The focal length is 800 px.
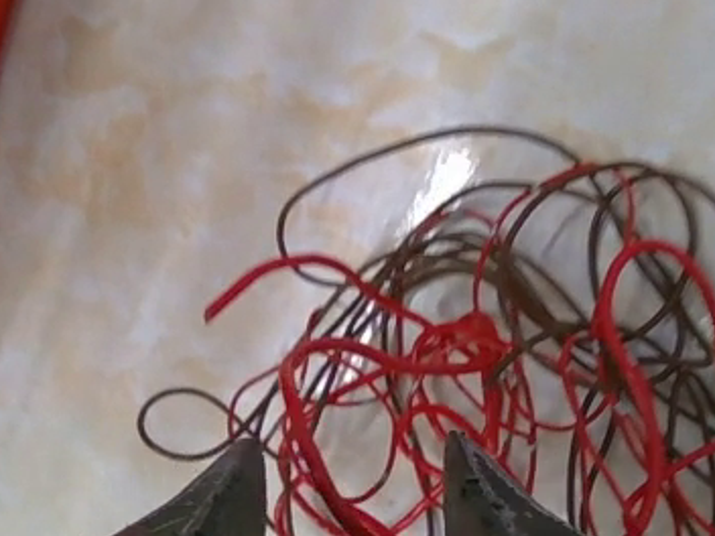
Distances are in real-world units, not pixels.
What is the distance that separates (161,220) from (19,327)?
8.4cm

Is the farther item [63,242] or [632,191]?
[63,242]

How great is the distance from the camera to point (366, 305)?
0.228 meters

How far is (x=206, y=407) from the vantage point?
0.259 m

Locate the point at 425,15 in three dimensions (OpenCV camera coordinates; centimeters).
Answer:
(1.9, -6.9, 22.7)

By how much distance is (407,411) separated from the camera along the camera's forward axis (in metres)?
0.218

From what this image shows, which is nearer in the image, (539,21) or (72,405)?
(539,21)

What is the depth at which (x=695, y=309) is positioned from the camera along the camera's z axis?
0.183m

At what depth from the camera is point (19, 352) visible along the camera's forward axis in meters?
0.309

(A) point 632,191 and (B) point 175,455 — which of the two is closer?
(A) point 632,191

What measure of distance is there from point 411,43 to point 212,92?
0.072 meters

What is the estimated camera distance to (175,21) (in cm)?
27.6

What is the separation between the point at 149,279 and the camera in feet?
0.902

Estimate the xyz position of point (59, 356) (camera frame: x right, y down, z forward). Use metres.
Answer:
(-0.111, 0.033, 0.296)

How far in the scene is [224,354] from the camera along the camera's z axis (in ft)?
0.839

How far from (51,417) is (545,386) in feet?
0.628
